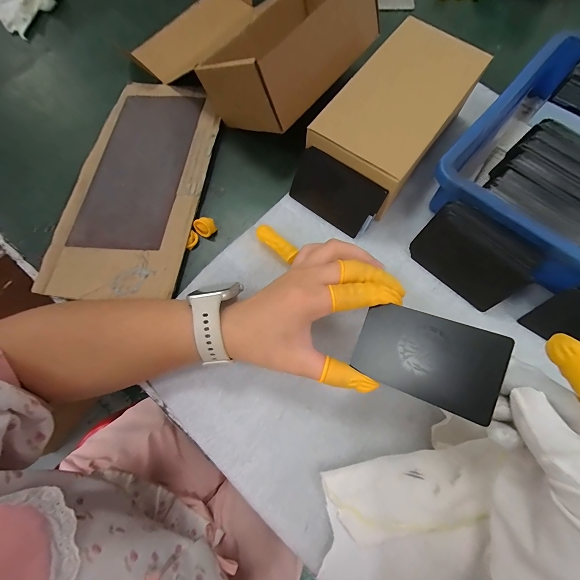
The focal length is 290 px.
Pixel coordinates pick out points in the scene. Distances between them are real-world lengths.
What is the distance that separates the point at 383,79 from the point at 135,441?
0.501 meters

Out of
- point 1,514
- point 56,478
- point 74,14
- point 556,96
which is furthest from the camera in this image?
point 74,14

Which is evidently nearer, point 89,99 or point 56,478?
point 56,478

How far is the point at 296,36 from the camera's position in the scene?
0.254m

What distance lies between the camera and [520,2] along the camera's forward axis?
39.9cm

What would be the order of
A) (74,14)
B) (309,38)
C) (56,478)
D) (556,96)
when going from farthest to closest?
(74,14) > (556,96) > (309,38) > (56,478)

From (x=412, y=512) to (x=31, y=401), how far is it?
11.31 inches

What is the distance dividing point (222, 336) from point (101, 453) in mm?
322

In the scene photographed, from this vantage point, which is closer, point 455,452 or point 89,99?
point 455,452

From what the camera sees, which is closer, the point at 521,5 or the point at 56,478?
the point at 56,478

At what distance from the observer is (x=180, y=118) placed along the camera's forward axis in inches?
12.84

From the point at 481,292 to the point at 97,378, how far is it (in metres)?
0.341

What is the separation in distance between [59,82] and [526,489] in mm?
565

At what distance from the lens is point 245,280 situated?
0.280m

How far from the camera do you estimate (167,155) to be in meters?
0.313

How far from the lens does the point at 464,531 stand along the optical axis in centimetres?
20.9

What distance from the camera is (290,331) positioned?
197 millimetres

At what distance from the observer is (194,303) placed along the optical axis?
218 millimetres

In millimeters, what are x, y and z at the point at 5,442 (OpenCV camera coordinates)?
(-189, 102, 193)

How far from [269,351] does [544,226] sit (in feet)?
0.807

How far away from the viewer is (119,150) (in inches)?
12.50

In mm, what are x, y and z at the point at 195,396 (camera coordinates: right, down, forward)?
(-85, 95, 258)

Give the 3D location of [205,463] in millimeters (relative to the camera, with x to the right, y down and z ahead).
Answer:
(-121, 248, 412)
